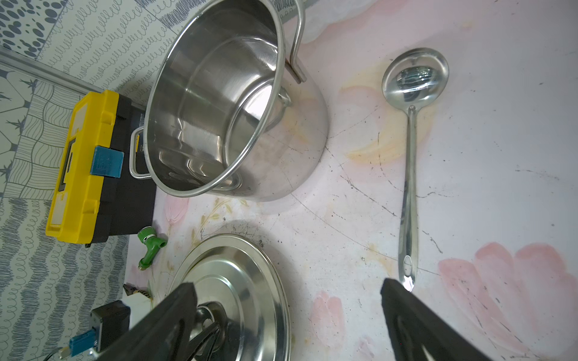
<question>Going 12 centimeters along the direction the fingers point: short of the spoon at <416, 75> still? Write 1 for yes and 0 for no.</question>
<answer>1</answer>
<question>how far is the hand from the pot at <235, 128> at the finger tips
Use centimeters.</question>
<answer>41</answer>
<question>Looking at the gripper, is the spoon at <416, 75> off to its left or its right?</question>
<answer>right</answer>
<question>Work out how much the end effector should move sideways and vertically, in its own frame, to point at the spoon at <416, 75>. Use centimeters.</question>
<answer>right: 16, up: 8</answer>
